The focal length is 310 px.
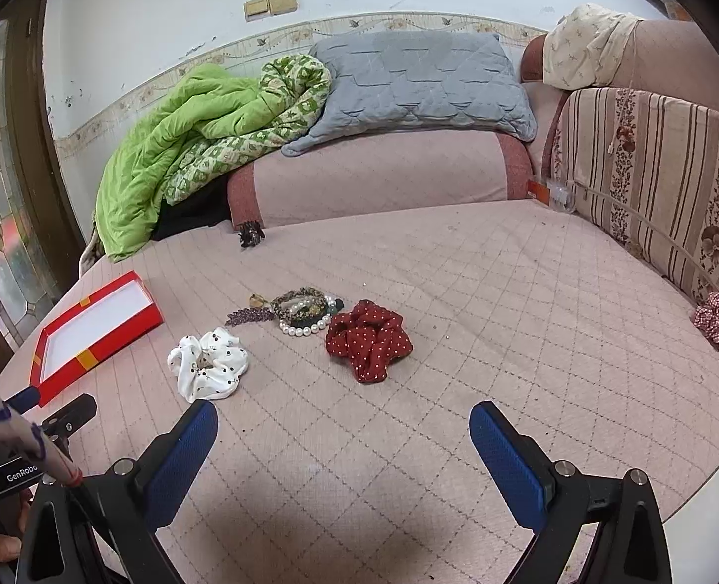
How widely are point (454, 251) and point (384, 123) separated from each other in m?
0.399

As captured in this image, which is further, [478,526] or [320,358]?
[320,358]

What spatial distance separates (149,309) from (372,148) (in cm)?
58.4

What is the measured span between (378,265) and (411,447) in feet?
0.973

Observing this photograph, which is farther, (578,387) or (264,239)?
(264,239)

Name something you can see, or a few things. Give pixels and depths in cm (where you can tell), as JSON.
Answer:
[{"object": "striped cushion", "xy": [657, 171]}, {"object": "pearl bracelet", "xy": [302, 331]}, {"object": "shallow red box", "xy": [115, 335], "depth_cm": 32.2}, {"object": "purple leaf clip", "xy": [249, 317], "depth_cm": 36.9}, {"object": "dark red dotted scrunchie", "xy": [369, 340], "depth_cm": 26.9}, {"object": "checked scrunchie", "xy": [718, 322]}]

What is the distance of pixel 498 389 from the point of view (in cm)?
23.4

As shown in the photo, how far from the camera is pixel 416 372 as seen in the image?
26.7 cm

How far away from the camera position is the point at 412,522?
150 mm

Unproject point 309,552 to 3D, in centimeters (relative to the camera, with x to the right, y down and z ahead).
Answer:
(-2.9, 16.1, 13.6)

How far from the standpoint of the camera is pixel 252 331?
0.351 meters

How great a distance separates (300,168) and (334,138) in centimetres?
11.4

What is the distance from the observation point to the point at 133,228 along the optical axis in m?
0.659

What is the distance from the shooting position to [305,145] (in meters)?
0.668

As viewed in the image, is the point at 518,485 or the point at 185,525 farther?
the point at 185,525

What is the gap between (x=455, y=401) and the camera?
231mm

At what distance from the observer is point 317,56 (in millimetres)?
626

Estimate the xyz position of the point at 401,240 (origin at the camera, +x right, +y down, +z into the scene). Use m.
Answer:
(0.072, -0.089, 0.518)
